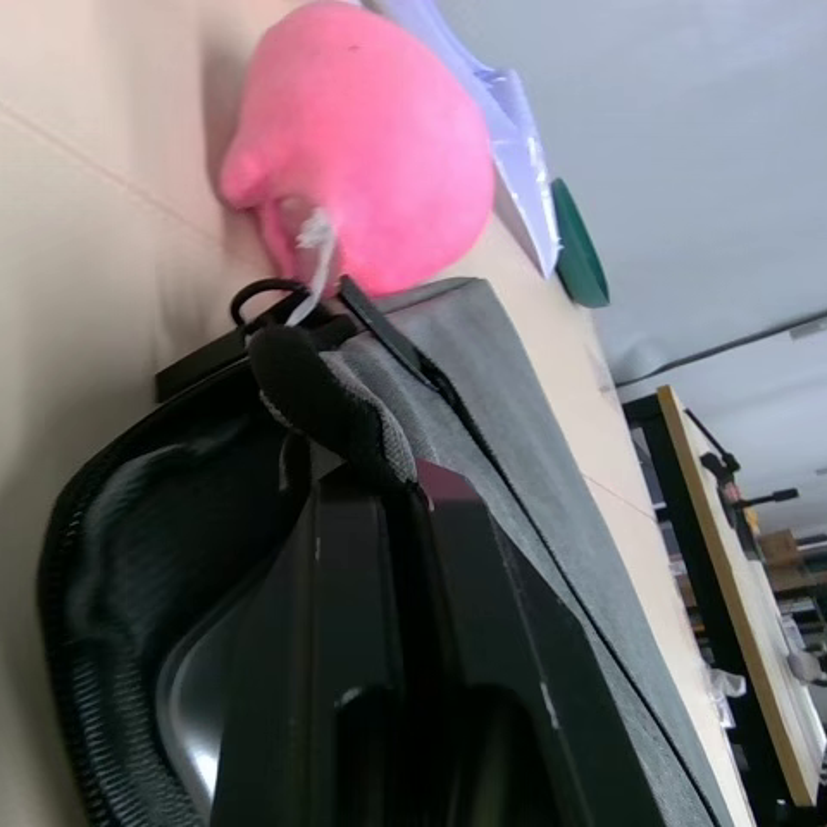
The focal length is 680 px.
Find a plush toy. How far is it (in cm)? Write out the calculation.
Pixel: (360, 150)
Endpoints: (240, 120), (493, 187)
Size in pixels = √((493 − 240)² + (187 − 120)²) = 262 px
True size ≈ 7.9 cm
Depth = focal length × true size ÷ size in pixels = 680 × 7.9 ÷ 262 = 20.5 cm
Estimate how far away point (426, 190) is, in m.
0.197
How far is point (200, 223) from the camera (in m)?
0.191
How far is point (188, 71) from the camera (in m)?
0.216
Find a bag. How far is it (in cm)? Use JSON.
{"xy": [448, 584], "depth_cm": 6.5}
